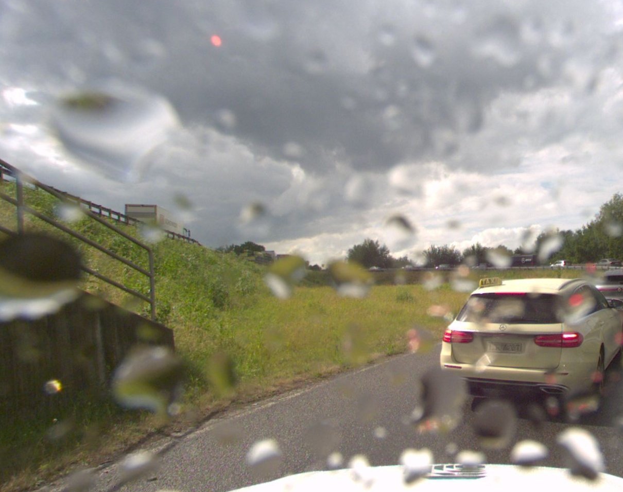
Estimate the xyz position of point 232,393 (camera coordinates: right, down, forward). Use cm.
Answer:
(-98, 202, 723)

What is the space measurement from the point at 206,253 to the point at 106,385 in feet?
127

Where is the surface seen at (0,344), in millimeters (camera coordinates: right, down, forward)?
(-3396, 1149, 6785)

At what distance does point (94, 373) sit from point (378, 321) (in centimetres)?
992

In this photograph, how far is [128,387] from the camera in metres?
6.98

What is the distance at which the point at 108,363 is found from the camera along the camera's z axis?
7.82m

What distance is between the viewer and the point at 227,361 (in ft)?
32.4

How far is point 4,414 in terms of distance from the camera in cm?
663

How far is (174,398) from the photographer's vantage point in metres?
7.14

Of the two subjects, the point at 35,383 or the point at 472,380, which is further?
the point at 35,383

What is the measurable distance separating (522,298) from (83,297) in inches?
231

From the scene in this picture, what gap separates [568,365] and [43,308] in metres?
6.38

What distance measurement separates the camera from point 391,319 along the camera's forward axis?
16738 mm

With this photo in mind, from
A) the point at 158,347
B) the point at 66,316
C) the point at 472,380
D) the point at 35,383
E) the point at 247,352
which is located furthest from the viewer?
the point at 247,352

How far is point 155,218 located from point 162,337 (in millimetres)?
40580

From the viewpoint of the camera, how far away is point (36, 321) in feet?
23.5

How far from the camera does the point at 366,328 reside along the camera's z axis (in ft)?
48.3

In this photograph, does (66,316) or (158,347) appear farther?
(158,347)

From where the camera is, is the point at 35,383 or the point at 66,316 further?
the point at 66,316

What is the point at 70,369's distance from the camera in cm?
740

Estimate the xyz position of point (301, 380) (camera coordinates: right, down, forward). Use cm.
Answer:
(-7, 202, 772)

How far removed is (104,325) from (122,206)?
1655 inches

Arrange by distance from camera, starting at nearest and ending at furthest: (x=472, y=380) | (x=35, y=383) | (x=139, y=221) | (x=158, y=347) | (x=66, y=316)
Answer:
(x=472, y=380)
(x=35, y=383)
(x=66, y=316)
(x=158, y=347)
(x=139, y=221)
